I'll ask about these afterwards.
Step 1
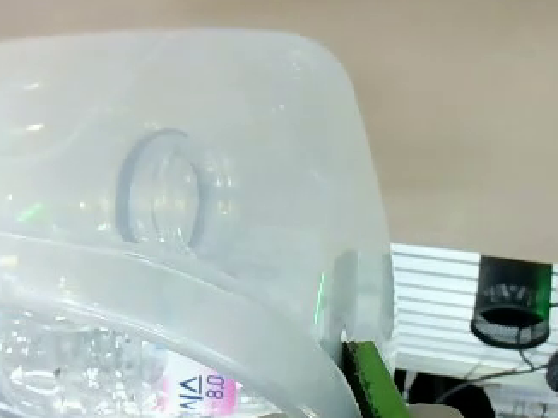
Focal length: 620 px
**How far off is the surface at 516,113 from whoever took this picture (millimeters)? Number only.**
321

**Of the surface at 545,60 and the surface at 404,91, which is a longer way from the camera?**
surface at 404,91

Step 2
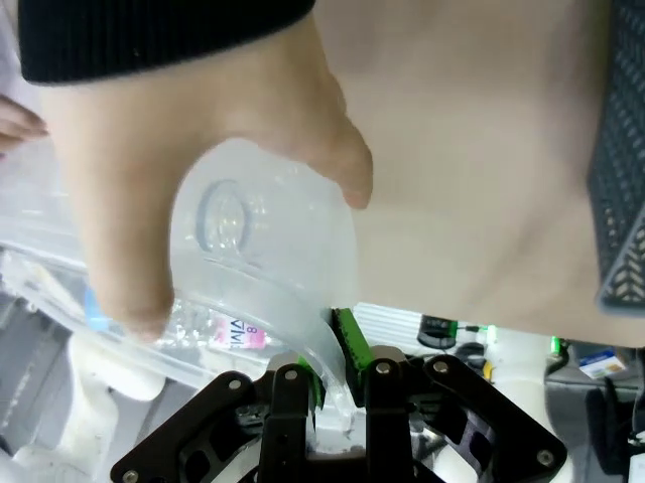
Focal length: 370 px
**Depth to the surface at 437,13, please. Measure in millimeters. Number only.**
213

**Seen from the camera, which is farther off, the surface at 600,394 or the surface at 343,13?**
surface at 600,394

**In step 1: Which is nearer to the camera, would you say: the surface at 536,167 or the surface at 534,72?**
surface at 534,72

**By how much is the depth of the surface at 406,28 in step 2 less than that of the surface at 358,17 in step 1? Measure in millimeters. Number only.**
76

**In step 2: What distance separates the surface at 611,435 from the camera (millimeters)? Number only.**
1546

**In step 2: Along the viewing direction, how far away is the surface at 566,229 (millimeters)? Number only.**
322

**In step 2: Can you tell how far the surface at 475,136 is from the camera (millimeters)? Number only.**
284

